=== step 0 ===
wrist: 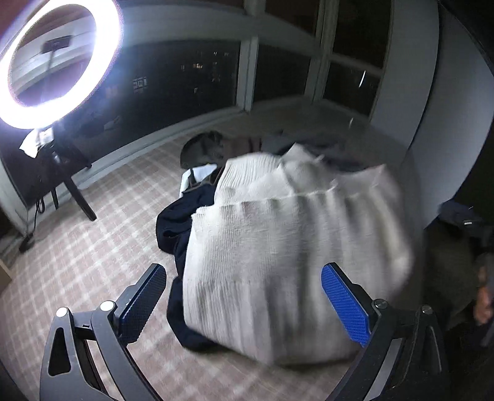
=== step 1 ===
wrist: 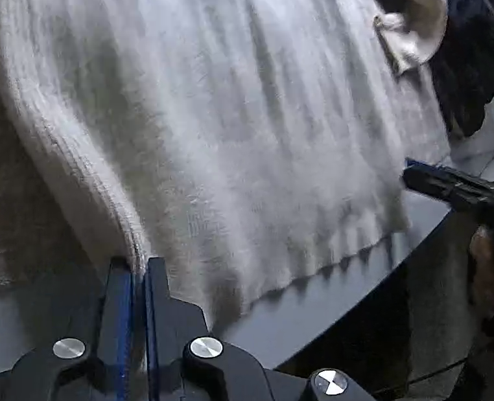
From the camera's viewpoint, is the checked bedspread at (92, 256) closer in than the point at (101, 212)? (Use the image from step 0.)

yes

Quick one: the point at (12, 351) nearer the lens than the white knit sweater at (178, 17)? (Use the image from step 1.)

yes

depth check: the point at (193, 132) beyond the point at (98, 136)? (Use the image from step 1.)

yes

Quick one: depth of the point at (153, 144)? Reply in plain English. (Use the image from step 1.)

Around 6.2 inches.

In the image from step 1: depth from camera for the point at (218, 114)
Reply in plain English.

Approximately 7.5 inches.

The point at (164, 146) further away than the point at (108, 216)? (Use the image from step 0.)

yes

